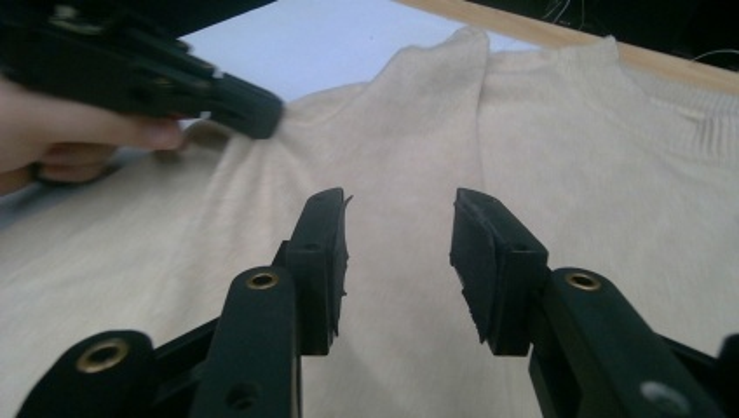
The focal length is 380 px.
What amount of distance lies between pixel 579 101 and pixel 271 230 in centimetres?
22.7

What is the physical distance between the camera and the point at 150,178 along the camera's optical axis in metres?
0.237

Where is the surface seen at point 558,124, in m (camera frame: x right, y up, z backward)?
(0.126, 0.056, -0.251)

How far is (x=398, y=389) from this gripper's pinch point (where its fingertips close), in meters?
0.072

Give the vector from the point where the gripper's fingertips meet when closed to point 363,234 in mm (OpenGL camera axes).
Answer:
(-12, -7, -86)

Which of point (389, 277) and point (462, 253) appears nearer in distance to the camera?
point (462, 253)

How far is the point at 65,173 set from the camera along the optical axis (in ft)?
0.737

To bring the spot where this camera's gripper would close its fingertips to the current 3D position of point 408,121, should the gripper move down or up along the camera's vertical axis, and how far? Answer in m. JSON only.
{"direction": "up", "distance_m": 0.066}

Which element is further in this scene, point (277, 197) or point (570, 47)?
point (570, 47)

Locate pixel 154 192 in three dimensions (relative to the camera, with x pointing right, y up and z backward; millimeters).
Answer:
(-130, 10, -228)

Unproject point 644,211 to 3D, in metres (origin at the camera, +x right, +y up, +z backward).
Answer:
(0.144, -0.002, -0.197)

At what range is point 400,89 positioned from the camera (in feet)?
0.840

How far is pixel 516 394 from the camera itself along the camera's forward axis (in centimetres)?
14.2

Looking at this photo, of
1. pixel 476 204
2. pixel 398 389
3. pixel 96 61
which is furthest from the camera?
pixel 96 61

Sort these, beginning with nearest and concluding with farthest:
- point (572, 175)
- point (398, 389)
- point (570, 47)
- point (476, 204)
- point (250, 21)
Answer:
point (476, 204) < point (398, 389) < point (572, 175) < point (570, 47) < point (250, 21)

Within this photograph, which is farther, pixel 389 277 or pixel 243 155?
pixel 243 155

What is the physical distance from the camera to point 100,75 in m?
0.183

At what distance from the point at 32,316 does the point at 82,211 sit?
67 mm

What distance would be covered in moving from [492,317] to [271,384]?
0.049m

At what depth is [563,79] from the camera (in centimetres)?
28.2

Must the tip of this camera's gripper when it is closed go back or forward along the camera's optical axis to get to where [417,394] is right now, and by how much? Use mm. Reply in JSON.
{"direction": "forward", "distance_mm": 32}

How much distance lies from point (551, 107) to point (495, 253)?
229 millimetres

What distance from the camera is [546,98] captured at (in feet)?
0.888

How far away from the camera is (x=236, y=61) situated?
0.351 meters

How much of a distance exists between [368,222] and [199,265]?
88 mm

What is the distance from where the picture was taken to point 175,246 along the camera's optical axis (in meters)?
0.199

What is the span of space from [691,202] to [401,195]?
0.153 m
